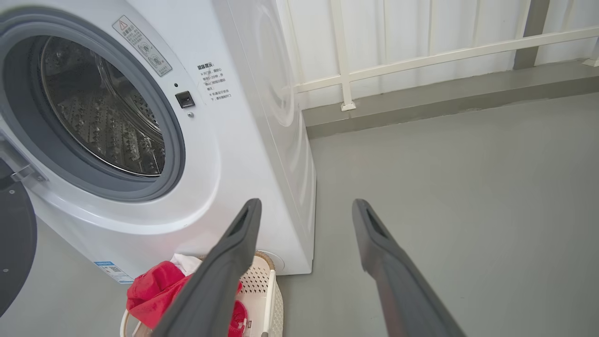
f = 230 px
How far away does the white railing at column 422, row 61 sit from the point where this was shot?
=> About 41.4 inches.
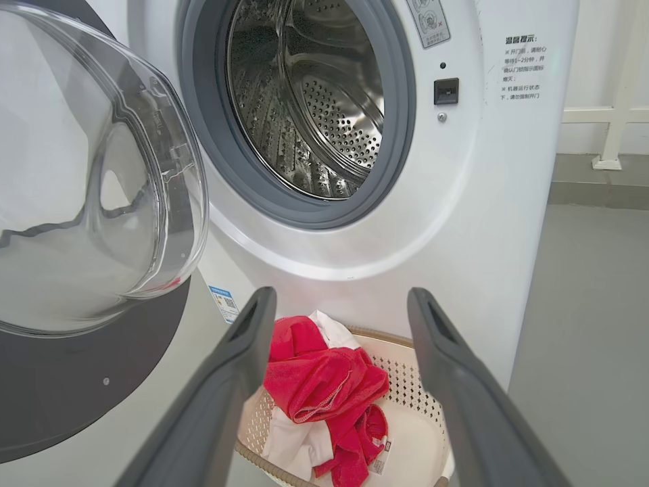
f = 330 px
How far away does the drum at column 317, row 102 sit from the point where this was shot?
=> About 28.2 inches.
